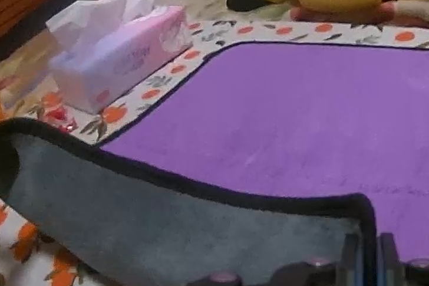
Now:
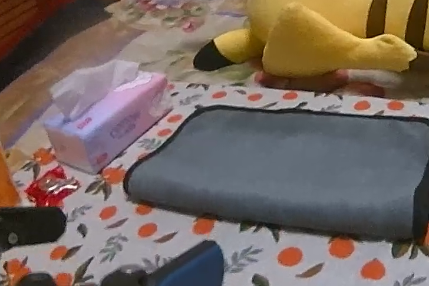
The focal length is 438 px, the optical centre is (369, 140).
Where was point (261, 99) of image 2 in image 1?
[290, 32]
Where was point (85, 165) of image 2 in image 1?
[84, 104]
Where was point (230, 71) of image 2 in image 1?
[266, 10]
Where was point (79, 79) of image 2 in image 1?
[81, 10]
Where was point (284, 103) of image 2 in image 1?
[315, 35]
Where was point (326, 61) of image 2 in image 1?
out of view
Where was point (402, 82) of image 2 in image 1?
out of view
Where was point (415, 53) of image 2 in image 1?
out of view
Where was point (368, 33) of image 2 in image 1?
out of view
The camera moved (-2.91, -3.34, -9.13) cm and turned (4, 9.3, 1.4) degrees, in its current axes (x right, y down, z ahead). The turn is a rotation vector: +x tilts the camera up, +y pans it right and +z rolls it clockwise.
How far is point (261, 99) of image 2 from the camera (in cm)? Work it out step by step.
Match in image 1: (290, 32)
Lens distortion: small
With the camera's turn undone = (290, 32) rotated by (-4, -9.3, -1.4) degrees = (213, 63)
Disparity in x = 213 − 261 = -48 px
Pixels from centre = 213 − 369 = -156 px
Depth = (focal length × move right − pixels from centre × move ahead) / disparity = (438 × (-2.91) − (-156) × (-9.13)) / (-48) = (-1274.58 − 1424.28) / (-48) = -2698.86 / (-48) = 56.2 cm
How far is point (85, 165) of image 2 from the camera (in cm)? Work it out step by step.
Match in image 1: (84, 104)
Lens distortion: too large to triangulate
Depth by eye ≈ 42.8 cm
